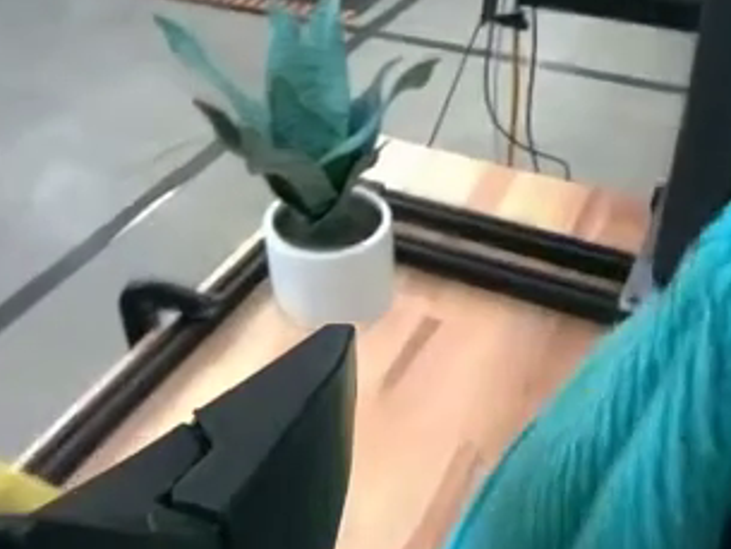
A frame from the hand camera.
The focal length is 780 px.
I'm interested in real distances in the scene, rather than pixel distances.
- How far is the point at (595, 154) to the point at (159, 224)? Answer in a sentence.
- The direct distance between the point at (595, 154) and the point at (159, 224) works out to 1.34 m.
- What's farther from the viewpoint: the point at (185, 164) or the point at (681, 70)? Answer in a sentence.
- Of the point at (185, 164) and the point at (681, 70), the one with the larger depth is the point at (681, 70).
- Along the viewing direction, how far away is the point at (595, 154)? Answer in a sentence.
- The estimated depth of the point at (595, 154) from the camera is 2.42 m.
- I'm checking: the point at (411, 413) further than 0.8 m from the camera? Yes or no?
- No.
- Work out how far the point at (159, 224) is from the camera's viewpoint. Answer in a sentence.
- Looking through the camera, the point at (159, 224) is about 2.18 m away.
- Tell which is farther away: the point at (538, 396) or the point at (713, 133). Answer in a sentence.
- Between the point at (538, 396) and the point at (713, 133), the greater distance from the camera belongs to the point at (538, 396).
- how far away is the point at (538, 396) from the point at (681, 70)
Answer in a sentence.
- Measured in 3D, the distance from the point at (681, 70) to the point at (538, 396) is 2.67 m.
